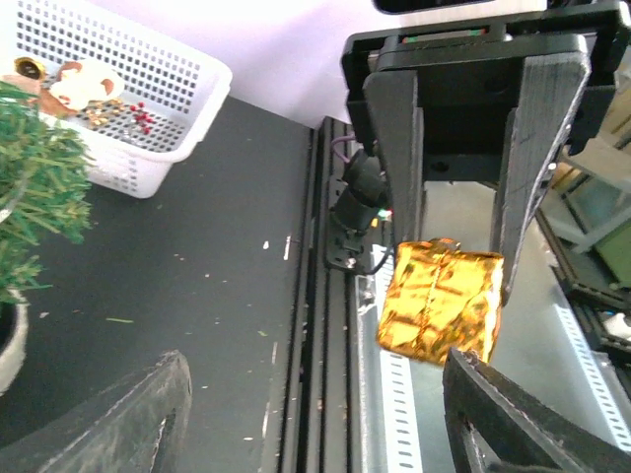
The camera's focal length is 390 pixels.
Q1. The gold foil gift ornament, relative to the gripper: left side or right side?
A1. Right

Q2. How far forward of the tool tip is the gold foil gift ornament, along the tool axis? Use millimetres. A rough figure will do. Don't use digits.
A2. Twenty-two millimetres

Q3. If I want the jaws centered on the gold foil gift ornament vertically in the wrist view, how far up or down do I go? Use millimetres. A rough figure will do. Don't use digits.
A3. Up by seven millimetres

